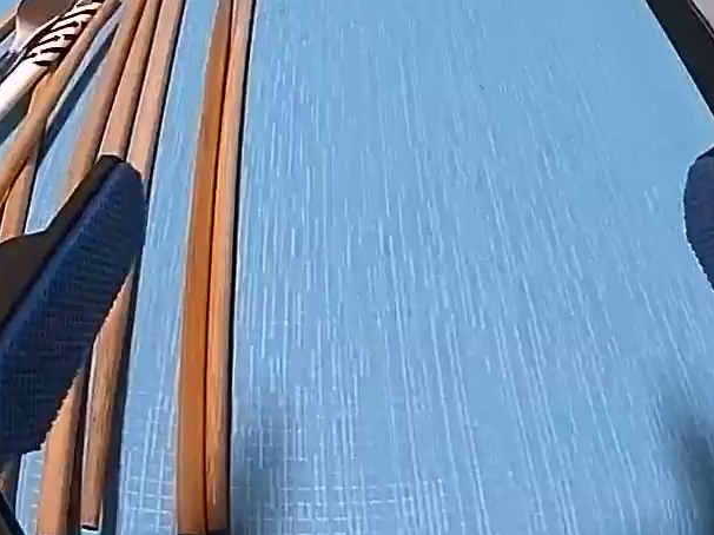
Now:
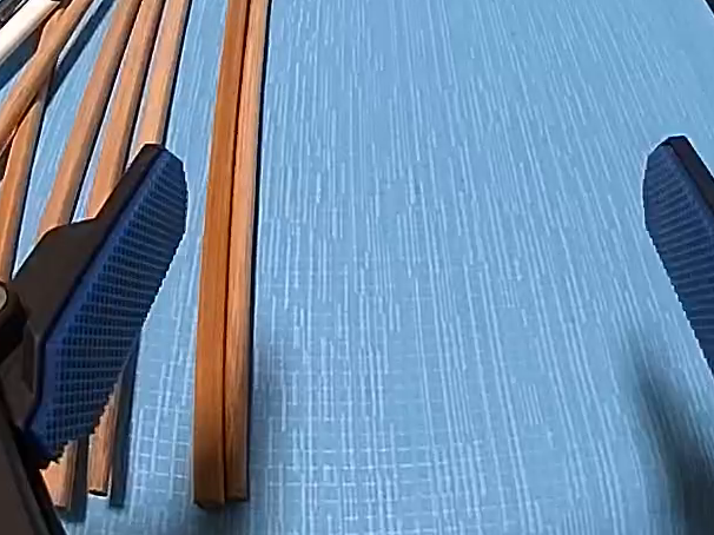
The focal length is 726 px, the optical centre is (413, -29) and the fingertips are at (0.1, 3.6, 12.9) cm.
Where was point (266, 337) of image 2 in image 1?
[243, 383]
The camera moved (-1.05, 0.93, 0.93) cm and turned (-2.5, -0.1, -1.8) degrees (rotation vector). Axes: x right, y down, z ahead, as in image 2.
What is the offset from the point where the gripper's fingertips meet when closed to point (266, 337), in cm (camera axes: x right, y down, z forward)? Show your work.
Match in image 1: (243, 383)
Lens distortion: too large to triangulate
Estimated depth: about 14.9 cm
Right of the camera: about -3.4 cm
Down from the camera: about 8.4 cm
Offset = (right, down, depth) - fingertips = (-3.4, 8.4, 14.9) - (0.1, 3.6, 12.9) = (-3.5, 4.8, 2.0) cm
If I closed now, would that point be between the fingertips? no
